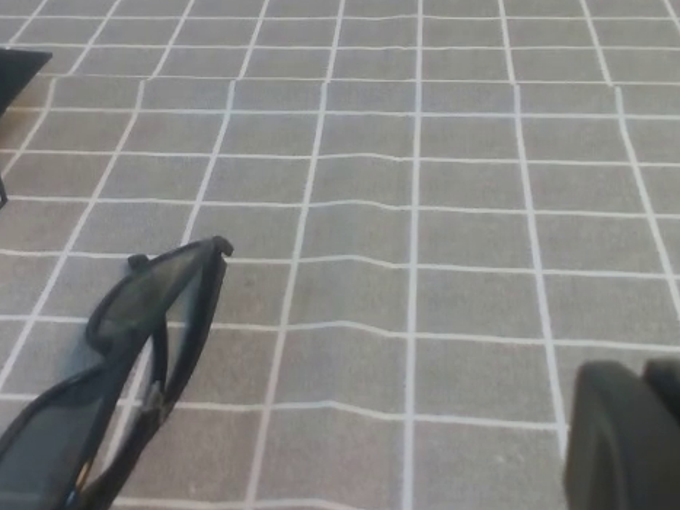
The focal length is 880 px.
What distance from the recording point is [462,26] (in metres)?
0.542

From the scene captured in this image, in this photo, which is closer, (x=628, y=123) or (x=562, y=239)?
(x=562, y=239)

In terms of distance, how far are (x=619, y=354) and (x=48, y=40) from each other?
390 mm

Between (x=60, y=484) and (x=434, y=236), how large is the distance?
18.2cm

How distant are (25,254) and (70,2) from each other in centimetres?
27.3

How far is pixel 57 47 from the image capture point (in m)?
0.530

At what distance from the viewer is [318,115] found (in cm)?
46.0

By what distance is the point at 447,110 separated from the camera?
46.2 cm

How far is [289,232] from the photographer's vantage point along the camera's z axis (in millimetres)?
381

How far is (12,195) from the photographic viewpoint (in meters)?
0.407

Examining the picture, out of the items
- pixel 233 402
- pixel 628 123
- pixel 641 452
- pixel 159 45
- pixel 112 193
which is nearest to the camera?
pixel 641 452

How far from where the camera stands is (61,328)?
1.102 feet

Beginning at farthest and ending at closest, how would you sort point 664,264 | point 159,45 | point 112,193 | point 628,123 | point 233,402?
point 159,45
point 628,123
point 112,193
point 664,264
point 233,402

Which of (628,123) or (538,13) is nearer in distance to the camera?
(628,123)

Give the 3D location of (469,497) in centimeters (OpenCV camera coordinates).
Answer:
(4.0, 7.5, 27.3)

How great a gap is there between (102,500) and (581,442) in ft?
0.636

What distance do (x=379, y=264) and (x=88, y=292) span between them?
4.67 inches

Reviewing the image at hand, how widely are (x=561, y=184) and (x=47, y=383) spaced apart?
23.9 centimetres

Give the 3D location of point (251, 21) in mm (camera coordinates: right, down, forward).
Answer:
(-56, -146, 554)

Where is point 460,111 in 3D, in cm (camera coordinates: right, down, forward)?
(6.2, -7.4, 46.0)

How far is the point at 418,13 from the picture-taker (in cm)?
55.8

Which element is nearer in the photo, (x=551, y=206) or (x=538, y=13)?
(x=551, y=206)

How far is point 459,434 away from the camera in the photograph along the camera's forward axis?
0.293 meters
